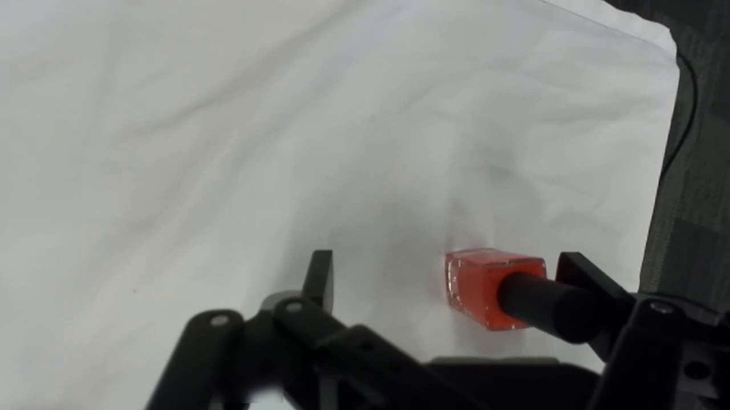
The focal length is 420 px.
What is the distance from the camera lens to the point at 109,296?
17.9 cm

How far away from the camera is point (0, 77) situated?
17.0cm

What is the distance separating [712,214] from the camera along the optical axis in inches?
50.92

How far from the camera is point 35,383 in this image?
175mm

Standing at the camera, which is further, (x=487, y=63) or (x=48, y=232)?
(x=487, y=63)

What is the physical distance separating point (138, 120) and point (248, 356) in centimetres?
12.3

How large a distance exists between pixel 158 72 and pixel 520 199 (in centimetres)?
17.6

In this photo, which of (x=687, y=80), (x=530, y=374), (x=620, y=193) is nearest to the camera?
(x=530, y=374)

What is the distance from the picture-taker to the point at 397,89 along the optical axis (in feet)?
0.64

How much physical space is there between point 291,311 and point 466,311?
0.10 meters

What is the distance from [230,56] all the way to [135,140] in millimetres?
54

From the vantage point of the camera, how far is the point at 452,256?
7.84 inches

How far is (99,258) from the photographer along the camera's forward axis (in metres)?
0.18

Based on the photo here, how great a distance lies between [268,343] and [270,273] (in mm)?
80

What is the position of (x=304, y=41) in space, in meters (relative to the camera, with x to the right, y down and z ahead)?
(-0.028, -0.075, 0.189)

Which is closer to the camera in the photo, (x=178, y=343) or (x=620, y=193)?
(x=178, y=343)

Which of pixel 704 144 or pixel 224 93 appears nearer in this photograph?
pixel 224 93

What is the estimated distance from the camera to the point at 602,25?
8.49 inches

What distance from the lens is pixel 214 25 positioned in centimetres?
18.3

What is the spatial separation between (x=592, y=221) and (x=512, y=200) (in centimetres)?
4.6

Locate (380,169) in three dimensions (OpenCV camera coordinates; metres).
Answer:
(0.006, -0.017, 0.196)

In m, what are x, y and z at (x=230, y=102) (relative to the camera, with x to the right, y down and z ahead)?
(-0.060, -0.046, 0.184)

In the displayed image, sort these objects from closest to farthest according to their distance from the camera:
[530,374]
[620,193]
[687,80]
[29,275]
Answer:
[530,374] < [29,275] < [620,193] < [687,80]
